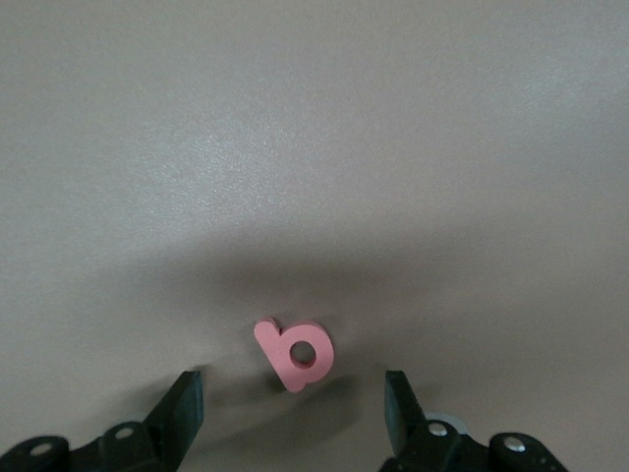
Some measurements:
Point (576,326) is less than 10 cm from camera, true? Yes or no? No
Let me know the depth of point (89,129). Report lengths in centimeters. 14.8 cm
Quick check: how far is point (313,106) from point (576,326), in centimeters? 15.6 cm
